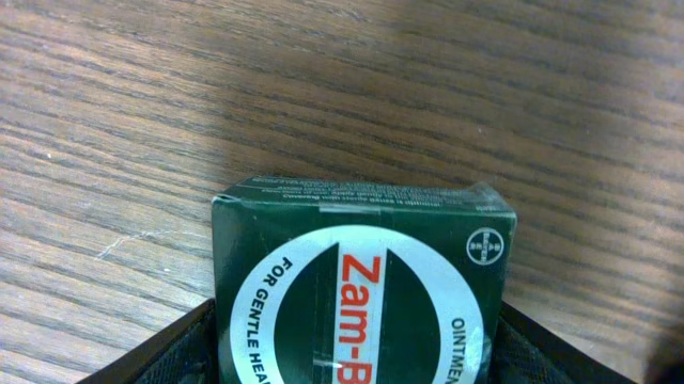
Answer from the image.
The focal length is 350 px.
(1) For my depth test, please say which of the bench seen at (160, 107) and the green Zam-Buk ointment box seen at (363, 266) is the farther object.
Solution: bench
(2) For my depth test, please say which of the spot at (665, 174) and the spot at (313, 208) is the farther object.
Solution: spot at (665, 174)
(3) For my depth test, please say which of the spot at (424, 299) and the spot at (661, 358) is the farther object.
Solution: spot at (661, 358)
